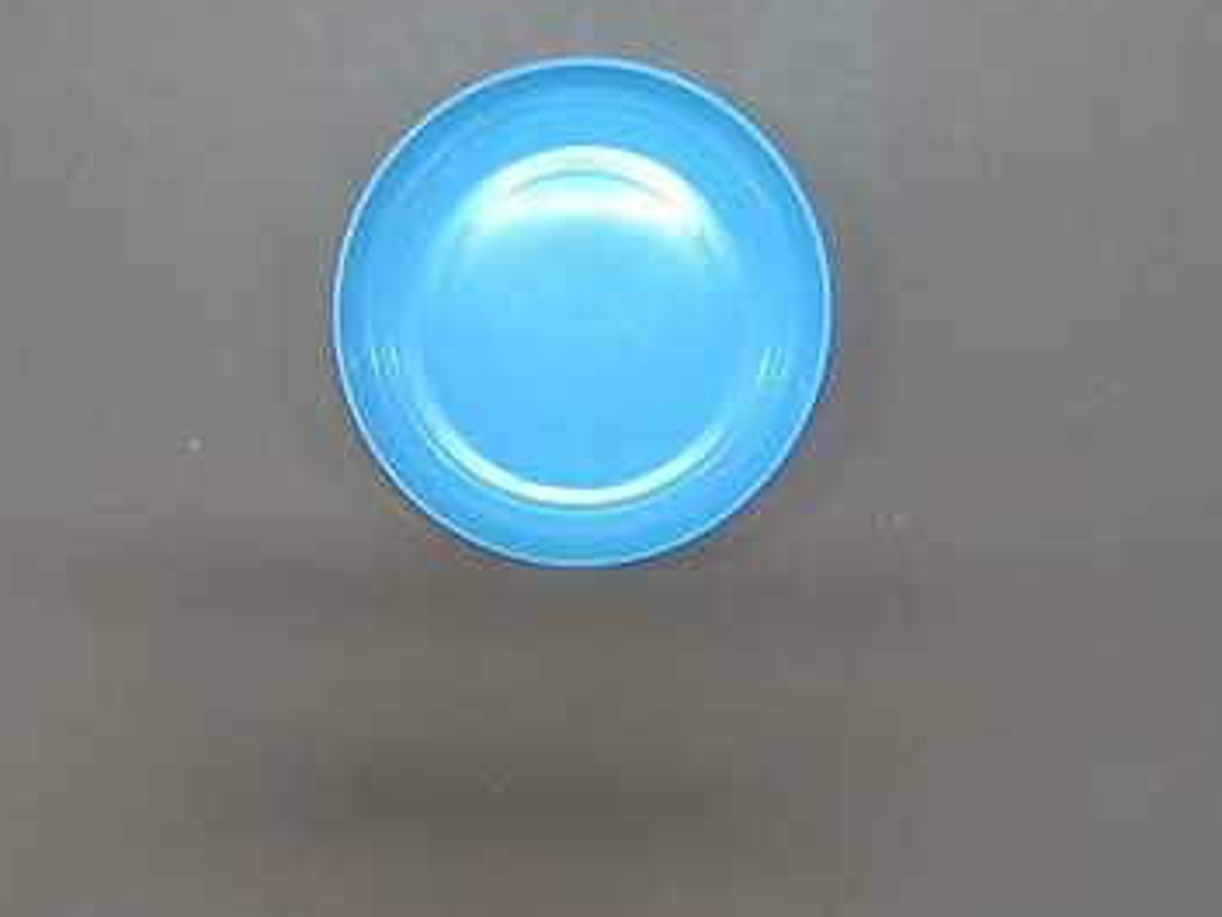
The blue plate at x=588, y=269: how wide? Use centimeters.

19.6

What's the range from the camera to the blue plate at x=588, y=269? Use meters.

0.546

